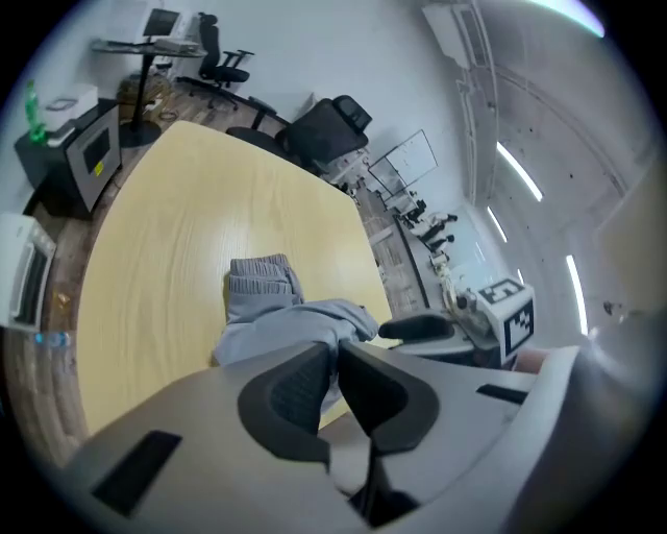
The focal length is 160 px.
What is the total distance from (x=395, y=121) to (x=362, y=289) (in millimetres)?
3846

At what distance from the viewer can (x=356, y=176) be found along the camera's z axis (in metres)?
3.06

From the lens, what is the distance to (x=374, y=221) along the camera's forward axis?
10.369ft

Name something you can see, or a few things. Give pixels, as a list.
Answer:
- shorts (273,311)

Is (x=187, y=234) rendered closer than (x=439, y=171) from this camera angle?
Yes

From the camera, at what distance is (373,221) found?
313.1 centimetres

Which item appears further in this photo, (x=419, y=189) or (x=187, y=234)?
(x=419, y=189)

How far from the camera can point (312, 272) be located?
31.0 cm

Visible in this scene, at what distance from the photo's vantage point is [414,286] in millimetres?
898

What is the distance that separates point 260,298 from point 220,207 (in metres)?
0.17

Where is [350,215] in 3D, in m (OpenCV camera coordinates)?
(0.063, -0.164, 0.537)

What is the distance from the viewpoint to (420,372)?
64 mm

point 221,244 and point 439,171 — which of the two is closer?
point 221,244

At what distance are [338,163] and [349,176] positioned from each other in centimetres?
39.0

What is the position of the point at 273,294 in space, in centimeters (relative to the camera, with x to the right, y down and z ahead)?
(-8.7, 4.8, 22.3)

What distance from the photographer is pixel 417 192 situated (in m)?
4.70

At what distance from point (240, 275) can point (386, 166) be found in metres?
4.13

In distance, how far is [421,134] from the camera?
2.44 meters
